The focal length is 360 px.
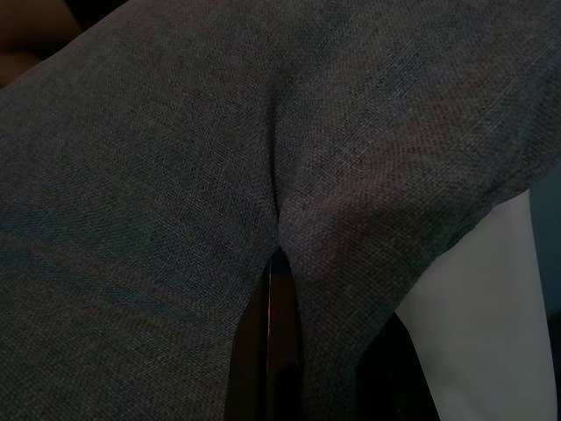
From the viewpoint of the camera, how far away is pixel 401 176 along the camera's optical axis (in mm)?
72

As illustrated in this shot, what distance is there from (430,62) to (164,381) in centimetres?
10.3

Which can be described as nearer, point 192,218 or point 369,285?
point 369,285

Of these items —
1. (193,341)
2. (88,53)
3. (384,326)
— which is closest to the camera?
(384,326)

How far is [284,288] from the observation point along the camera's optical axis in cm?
7.4

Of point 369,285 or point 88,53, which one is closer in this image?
point 369,285

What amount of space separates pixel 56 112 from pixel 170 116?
0.143ft

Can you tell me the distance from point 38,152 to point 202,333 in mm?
82

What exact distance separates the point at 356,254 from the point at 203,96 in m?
0.075

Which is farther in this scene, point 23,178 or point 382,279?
point 23,178

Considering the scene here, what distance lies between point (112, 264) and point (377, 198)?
0.077 m

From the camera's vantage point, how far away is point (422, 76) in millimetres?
88

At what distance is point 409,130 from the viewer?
0.262 feet

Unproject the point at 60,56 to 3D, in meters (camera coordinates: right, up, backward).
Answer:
(-0.084, 0.057, -0.136)

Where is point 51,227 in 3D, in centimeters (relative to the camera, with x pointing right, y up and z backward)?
(-7.0, -0.6, -10.8)

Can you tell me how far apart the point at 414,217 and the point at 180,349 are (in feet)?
0.218

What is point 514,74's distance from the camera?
0.081 metres

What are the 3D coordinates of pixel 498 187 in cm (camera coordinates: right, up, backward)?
(4.6, 0.4, -7.4)

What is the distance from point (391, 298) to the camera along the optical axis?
6.5 cm

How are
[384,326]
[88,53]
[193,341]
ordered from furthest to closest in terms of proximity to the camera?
1. [88,53]
2. [193,341]
3. [384,326]

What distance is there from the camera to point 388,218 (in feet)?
0.223

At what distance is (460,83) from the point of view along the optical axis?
8.2cm

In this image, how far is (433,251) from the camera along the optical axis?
0.223 ft
